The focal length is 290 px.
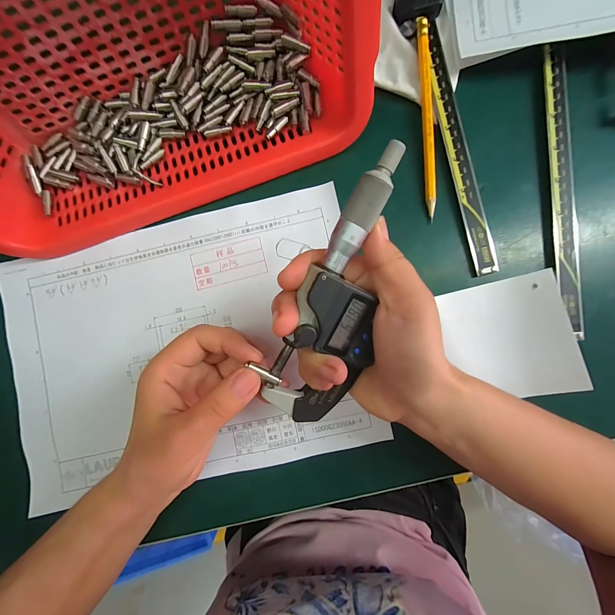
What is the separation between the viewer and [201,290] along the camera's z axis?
24.4 centimetres

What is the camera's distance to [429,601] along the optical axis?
19.6 centimetres

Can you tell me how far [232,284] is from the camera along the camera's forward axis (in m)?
0.242

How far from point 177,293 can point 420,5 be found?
297 mm

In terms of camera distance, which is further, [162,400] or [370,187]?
[162,400]

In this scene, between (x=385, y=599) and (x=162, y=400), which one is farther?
(x=385, y=599)

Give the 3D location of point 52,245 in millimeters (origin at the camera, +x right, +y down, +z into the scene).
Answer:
(-211, -52, 240)

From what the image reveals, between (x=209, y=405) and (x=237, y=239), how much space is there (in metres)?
0.140

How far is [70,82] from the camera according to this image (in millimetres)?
221

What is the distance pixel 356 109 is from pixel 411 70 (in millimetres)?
70

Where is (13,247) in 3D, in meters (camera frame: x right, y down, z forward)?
(-0.229, -0.046, 0.226)

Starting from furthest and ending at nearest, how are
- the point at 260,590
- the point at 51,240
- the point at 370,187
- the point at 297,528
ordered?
the point at 297,528
the point at 51,240
the point at 260,590
the point at 370,187

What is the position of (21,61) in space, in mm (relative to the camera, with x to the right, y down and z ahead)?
(-201, -173, 204)

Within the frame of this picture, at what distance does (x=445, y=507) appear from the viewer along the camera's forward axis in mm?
360

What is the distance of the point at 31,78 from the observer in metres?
0.214

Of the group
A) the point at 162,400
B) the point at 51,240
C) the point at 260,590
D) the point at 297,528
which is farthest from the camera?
the point at 297,528

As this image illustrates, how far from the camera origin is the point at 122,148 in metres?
0.235

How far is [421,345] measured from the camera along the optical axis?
0.143 meters

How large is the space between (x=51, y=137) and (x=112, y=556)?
1.056 ft

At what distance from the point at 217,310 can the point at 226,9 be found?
21.7 centimetres

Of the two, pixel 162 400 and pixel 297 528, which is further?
pixel 297 528

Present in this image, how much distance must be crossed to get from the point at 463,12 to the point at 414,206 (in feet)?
0.484

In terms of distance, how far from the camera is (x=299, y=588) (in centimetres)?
21.1
